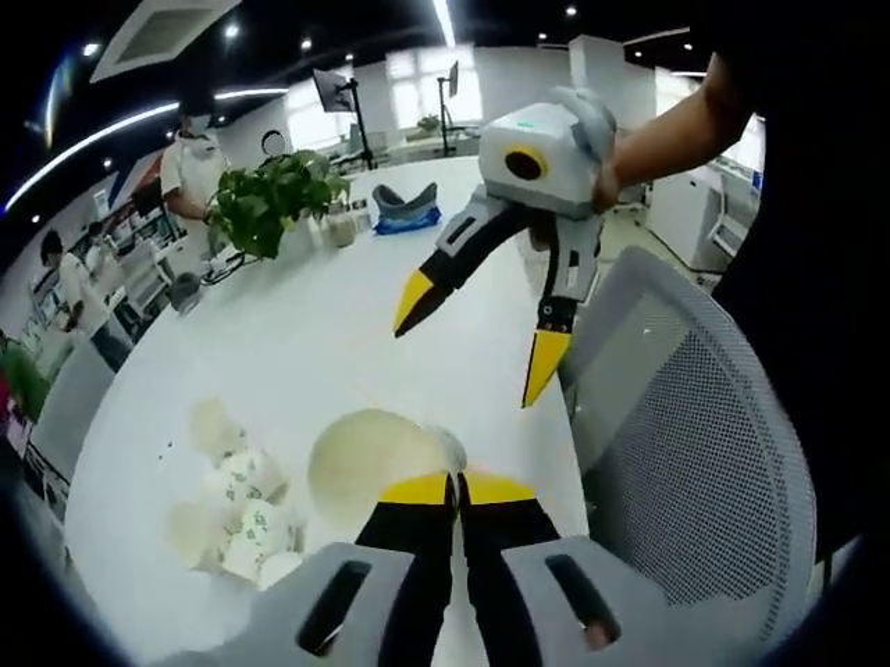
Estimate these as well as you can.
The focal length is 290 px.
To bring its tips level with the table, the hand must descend 17 cm.
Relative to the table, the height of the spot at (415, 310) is 16 cm.
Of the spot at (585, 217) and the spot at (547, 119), the spot at (585, 217) is lower.
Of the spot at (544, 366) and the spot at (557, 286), the spot at (557, 286) is higher.
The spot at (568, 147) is 27 cm above the table.
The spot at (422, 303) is 16 cm above the table.
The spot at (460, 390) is 0 cm above the table.
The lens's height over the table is 29 cm.
